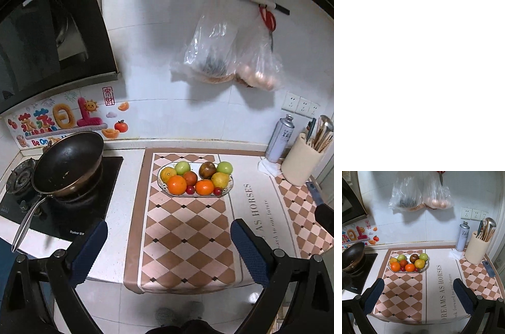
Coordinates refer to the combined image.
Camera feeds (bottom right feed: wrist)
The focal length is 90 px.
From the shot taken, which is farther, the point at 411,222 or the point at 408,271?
the point at 411,222

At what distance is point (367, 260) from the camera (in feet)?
2.058

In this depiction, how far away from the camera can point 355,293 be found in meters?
0.392

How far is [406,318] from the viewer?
32.0cm

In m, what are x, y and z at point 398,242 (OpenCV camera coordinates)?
(-0.210, -0.087, 0.708)

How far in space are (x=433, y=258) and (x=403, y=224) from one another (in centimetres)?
33.6

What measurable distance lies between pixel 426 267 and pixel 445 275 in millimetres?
132

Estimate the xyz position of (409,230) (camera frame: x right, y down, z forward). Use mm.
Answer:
(-104, -167, 637)

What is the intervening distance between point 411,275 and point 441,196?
0.498 meters

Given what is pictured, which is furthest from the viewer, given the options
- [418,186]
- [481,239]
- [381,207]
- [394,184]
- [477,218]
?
[477,218]

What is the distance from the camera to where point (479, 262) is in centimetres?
53.4

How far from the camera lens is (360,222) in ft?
1.783

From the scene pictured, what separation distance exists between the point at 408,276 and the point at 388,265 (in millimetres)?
164

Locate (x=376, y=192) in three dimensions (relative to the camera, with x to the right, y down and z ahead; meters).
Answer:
(-0.310, -0.413, 0.404)

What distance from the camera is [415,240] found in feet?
2.303

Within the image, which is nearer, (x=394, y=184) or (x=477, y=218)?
(x=394, y=184)

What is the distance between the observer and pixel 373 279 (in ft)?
1.621

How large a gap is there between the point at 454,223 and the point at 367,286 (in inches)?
30.26

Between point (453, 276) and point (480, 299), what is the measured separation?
1.533 feet

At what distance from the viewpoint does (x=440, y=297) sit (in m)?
0.403

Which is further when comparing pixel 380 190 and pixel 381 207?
pixel 381 207

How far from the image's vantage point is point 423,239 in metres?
0.699

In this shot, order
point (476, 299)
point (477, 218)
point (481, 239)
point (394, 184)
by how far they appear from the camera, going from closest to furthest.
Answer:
1. point (476, 299)
2. point (394, 184)
3. point (481, 239)
4. point (477, 218)
